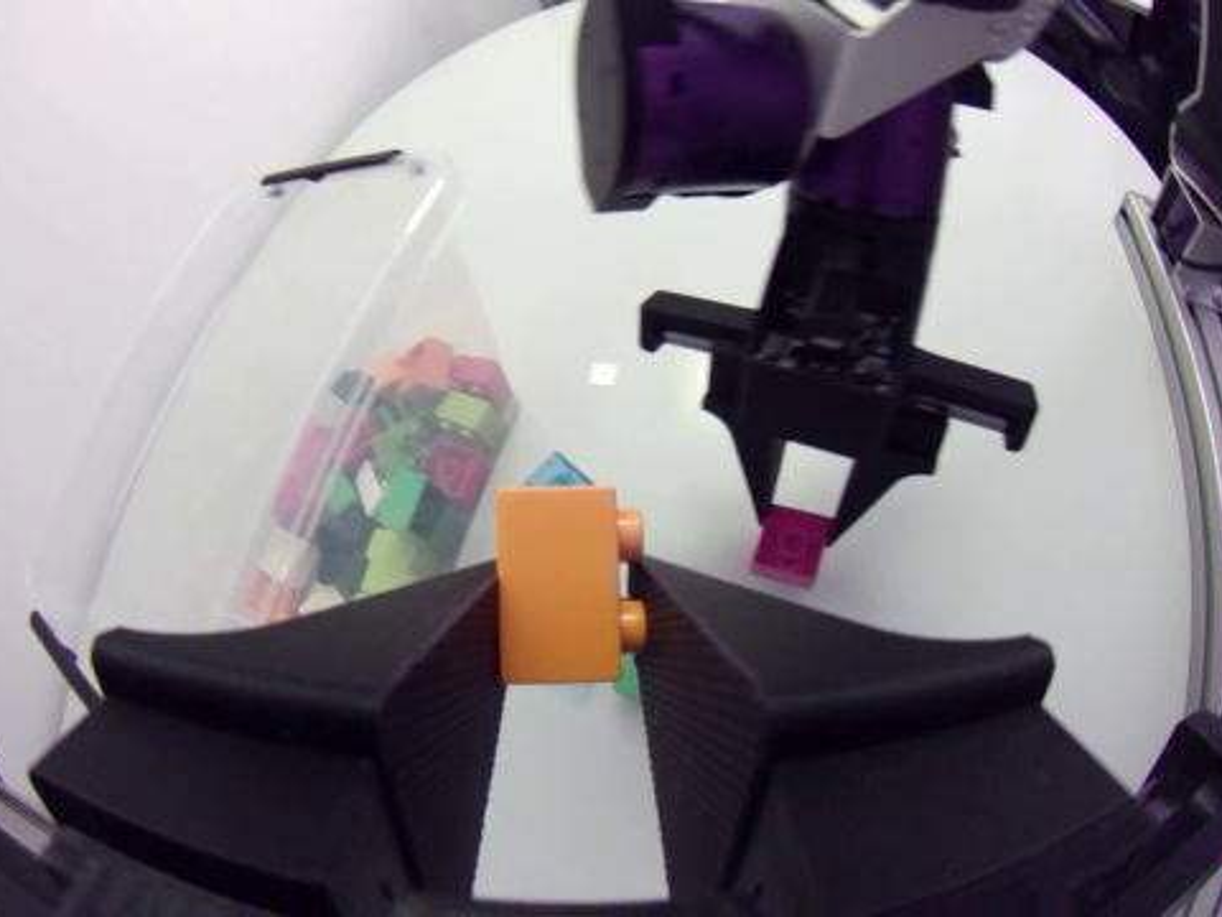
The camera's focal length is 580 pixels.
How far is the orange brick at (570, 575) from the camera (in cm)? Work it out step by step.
True size: about 3.3 cm
Opposite edges: (566, 486), (575, 682)
Apparent size = sqrt((575 - 566)^2 + (682 - 486)^2) = 196 px
Depth = focal length * true size / apparent size = 580 * 3.3 / 196 = 9.8 cm
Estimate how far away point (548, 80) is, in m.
0.595
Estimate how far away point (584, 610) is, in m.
0.089
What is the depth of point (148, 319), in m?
0.263
